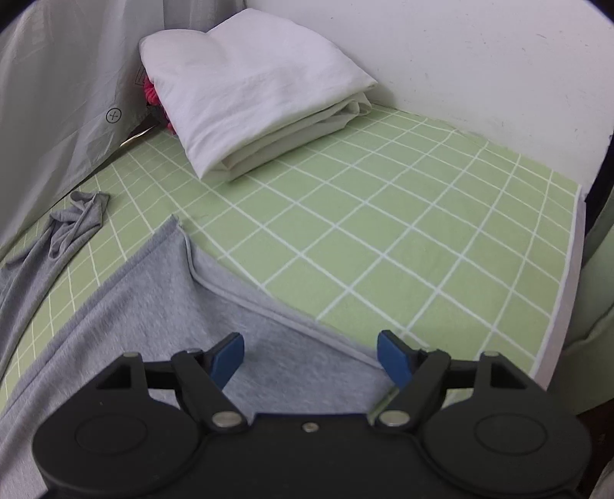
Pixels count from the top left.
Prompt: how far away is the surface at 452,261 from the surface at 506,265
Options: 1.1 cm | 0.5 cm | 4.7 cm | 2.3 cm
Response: 4.7 cm

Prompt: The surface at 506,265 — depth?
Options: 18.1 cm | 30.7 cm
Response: 18.1 cm

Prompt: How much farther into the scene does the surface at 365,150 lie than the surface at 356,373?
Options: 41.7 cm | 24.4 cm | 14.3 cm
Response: 14.3 cm

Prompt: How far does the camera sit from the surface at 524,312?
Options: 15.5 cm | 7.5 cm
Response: 15.5 cm

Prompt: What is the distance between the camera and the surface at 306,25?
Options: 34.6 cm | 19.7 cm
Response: 34.6 cm

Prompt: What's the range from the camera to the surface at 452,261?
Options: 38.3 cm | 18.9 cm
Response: 18.9 cm

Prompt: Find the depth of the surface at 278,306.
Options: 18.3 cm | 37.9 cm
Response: 18.3 cm

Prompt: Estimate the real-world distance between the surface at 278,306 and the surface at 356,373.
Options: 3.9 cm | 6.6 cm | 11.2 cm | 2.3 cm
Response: 6.6 cm

